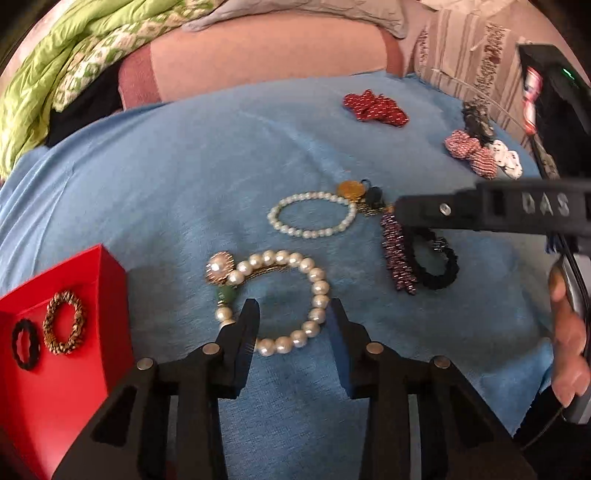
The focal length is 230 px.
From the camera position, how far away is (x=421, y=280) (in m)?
0.141

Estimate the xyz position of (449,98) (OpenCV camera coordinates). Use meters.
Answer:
(0.447, -0.428, 0.429)

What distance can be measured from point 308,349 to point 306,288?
0.039 meters

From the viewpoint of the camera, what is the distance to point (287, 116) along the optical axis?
0.281 metres

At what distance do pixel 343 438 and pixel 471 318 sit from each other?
0.124m

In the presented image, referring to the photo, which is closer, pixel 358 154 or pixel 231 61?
pixel 358 154

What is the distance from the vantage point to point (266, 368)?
11.3cm

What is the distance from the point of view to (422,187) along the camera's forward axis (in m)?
0.209

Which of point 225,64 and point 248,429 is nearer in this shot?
point 248,429

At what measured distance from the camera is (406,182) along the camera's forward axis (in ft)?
0.689

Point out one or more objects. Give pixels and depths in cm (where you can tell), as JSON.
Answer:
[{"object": "big pearl bracelet", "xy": [295, 295]}, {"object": "pink bolster", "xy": [258, 62], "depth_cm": 38.9}, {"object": "blue bedsheet", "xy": [177, 184], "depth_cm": 19.7}, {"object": "black ring", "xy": [25, 343]}, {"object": "leopard-print ring", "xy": [66, 321]}, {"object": "red box", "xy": [63, 369]}]

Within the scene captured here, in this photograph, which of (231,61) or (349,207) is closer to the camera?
(349,207)

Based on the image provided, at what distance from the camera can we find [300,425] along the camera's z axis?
94 mm

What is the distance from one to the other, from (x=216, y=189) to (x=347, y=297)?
14.5cm

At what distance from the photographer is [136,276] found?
0.142 meters

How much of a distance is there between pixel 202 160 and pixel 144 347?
19.2cm

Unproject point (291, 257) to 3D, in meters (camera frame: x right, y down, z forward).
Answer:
(-0.001, 0.007, 0.150)

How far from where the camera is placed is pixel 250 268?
0.479ft
